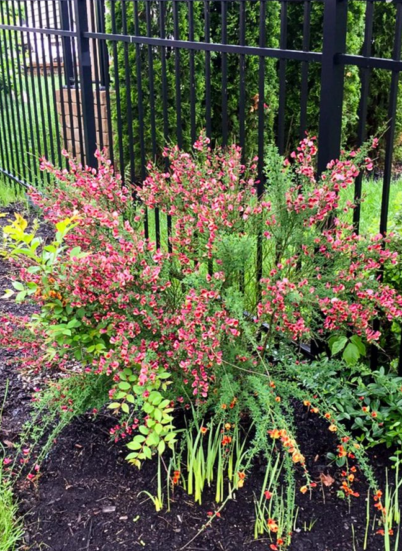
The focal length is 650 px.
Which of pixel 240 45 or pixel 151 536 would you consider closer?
pixel 151 536

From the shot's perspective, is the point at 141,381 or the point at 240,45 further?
the point at 240,45

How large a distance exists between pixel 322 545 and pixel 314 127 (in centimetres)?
529

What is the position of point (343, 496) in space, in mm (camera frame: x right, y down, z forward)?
(500, 770, 2281)

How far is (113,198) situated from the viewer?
2834 millimetres

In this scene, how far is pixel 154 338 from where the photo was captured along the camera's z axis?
8.45 feet

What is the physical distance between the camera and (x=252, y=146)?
6602mm

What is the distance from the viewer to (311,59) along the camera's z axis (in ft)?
8.56

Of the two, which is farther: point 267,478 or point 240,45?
point 240,45

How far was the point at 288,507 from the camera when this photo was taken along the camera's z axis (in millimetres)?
2189

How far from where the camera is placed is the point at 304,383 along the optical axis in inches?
99.5

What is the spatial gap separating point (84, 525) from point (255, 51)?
6.75 ft

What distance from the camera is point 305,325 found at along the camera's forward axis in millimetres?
2512

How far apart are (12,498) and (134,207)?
4.66 ft

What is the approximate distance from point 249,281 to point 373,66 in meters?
0.99

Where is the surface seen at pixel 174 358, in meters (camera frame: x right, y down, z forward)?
(-0.10, 0.31, 2.45)

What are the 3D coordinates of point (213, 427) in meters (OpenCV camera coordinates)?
(0.05, 0.63, 2.70)

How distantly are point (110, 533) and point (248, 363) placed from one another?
0.78 meters

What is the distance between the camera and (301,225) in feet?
7.93

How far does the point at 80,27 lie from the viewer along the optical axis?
4.53 meters

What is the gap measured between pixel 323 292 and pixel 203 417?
81 centimetres
